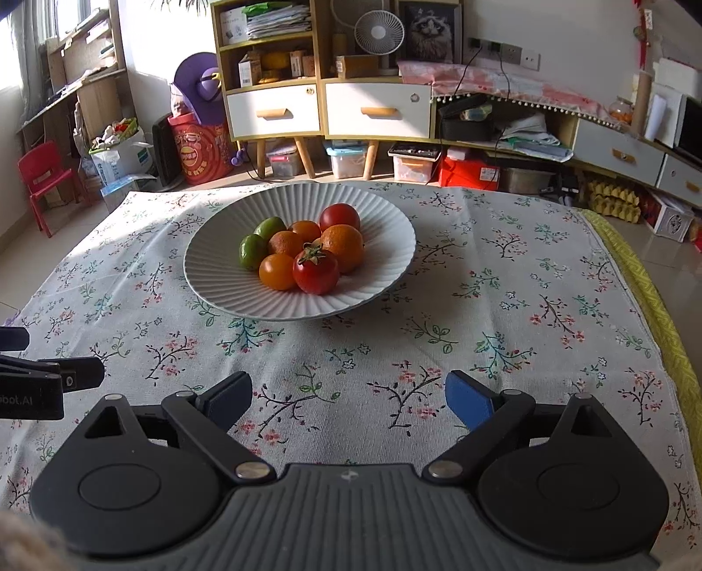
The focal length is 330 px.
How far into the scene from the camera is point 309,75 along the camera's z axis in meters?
1.01

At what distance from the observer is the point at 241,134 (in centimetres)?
109.4

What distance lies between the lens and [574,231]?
332 millimetres

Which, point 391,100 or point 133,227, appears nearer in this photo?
point 133,227

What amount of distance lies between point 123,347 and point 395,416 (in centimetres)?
24.4

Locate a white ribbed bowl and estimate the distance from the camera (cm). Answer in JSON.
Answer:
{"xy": [211, 281], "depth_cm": 25.2}

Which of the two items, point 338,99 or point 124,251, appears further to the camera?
point 338,99

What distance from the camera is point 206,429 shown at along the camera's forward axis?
0.07 meters

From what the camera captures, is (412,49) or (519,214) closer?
(519,214)

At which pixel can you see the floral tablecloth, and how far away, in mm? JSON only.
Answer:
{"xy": [505, 286], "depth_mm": 268}

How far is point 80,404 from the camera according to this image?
0.20 metres

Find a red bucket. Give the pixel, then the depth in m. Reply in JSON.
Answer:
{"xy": [198, 149], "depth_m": 1.190}

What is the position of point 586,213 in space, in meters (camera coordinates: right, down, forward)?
(0.350, -0.126, 0.375)

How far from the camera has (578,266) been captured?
28.5cm

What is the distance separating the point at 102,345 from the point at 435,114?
3.554 feet

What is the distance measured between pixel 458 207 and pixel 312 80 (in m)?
0.88

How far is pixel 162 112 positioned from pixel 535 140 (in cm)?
171.1

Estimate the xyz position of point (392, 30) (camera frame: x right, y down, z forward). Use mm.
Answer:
(149, -920, 832)

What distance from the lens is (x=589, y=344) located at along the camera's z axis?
0.21 metres

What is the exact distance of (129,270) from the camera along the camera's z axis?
328 mm
